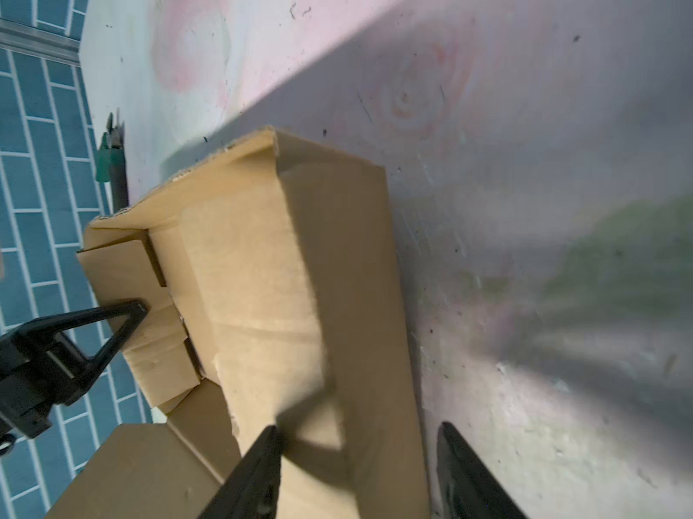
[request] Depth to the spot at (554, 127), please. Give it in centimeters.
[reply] 9.0
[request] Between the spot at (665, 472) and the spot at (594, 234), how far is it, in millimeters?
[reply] 68
